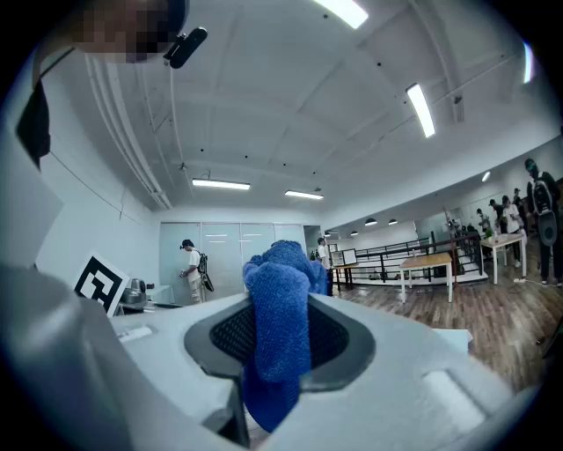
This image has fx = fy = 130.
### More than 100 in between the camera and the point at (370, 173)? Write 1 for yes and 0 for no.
1

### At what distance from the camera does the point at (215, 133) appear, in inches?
around 85.5 in

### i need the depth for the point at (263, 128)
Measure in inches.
around 90.1 in

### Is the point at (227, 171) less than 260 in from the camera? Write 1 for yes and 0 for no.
1

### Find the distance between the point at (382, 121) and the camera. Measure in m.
around 1.969 m

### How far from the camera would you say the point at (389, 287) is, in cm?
around 278.3 cm

